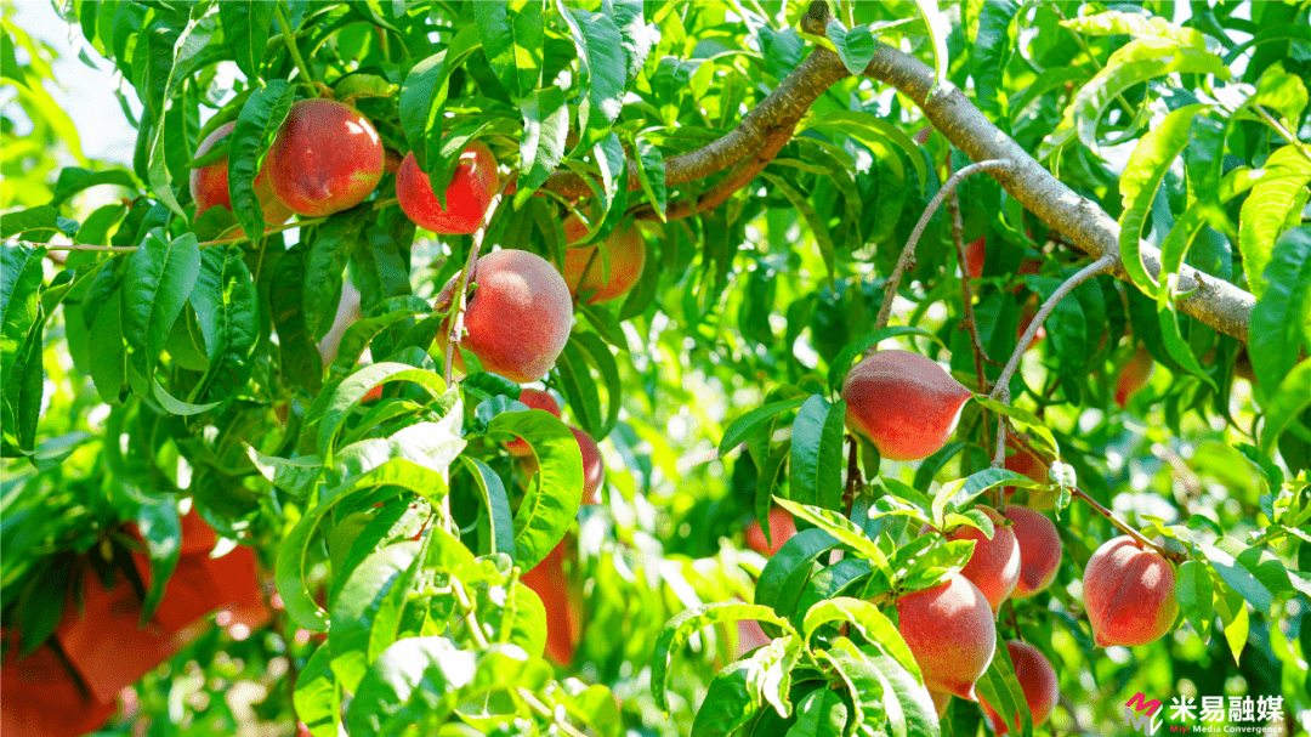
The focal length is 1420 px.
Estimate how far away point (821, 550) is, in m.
0.728
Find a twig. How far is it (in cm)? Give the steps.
Position in the image: (968, 289)
Endpoints: (947, 160), (983, 391)
Size in the image = √((983 - 947)² + (391 - 160)²) = 234 px
Actual size ≈ 15.5 cm
Depth = focal length × actual size / size in the image = 1420 × 15.5 / 234 = 94.1 cm
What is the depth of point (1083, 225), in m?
0.812
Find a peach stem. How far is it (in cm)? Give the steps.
Position in the image: (465, 277)
Endpoints: (442, 376), (510, 173)
Size in the image = √((510 - 442)² + (376 - 173)²) = 214 px
Actual size ≈ 11.4 cm
Depth = focal length × actual size / size in the image = 1420 × 11.4 / 214 = 75.6 cm
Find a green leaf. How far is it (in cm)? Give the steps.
Position in the image: (177, 74)
Endpoints: (157, 197), (198, 18)
Size in the image = √((198 - 157)² + (197 - 18)²) = 184 px
Actual size ≈ 10.2 cm
Depth = focal length × actual size / size in the image = 1420 × 10.2 / 184 = 78.7 cm
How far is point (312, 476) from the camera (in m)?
0.635
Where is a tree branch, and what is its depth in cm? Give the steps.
Position in the image: (972, 142)
Endpoints: (554, 174), (1250, 294)
Size in the image = √((1250 - 554)² + (294 - 174)²) = 706 px
Actual size ≈ 43.0 cm
Depth = focal length × actual size / size in the image = 1420 × 43.0 / 706 = 86.5 cm
